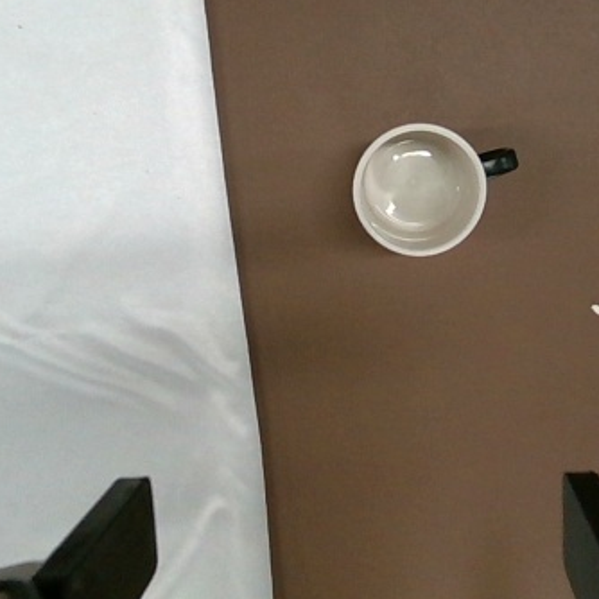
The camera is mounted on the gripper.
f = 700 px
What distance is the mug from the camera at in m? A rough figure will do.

Somewhere near 0.57 meters.

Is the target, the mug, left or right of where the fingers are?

Right, as far as I can tell.

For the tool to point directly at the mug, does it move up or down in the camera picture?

Should be up.

